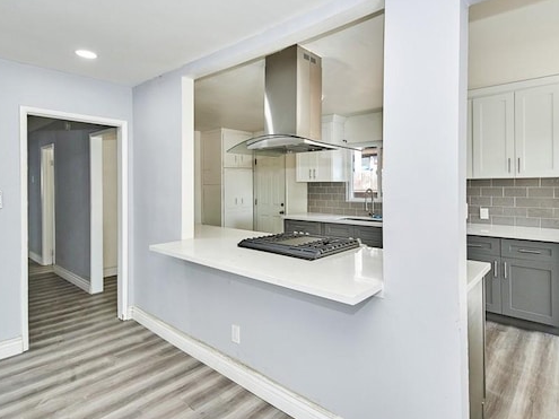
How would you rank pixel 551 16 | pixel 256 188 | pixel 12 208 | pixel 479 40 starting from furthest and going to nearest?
pixel 256 188
pixel 12 208
pixel 479 40
pixel 551 16

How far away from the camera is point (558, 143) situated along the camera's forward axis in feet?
9.81

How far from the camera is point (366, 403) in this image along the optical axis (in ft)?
5.53

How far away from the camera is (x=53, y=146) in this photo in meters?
5.21

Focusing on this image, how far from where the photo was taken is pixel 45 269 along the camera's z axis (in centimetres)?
550

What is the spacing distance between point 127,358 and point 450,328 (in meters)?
2.42

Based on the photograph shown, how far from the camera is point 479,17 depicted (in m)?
1.91

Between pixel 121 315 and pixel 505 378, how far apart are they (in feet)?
11.1

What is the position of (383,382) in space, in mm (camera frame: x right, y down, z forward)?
(502, 830, 1611)

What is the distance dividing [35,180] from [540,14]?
7191 mm

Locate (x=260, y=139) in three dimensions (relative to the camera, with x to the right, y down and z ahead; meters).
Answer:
(-0.13, -0.49, 2.32)

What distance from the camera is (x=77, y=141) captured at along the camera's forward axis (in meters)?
4.48

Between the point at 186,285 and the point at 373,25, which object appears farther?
the point at 186,285

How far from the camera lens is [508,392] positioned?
216cm

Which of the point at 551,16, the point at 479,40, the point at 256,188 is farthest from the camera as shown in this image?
the point at 256,188

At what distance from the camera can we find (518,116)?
3159 millimetres

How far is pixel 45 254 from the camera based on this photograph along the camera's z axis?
5.71 m

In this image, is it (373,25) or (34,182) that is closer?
(373,25)

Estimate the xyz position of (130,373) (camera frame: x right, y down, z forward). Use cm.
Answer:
(-108, 118, 249)

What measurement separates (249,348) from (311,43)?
212cm

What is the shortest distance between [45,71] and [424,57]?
301 centimetres

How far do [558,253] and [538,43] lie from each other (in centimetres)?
178
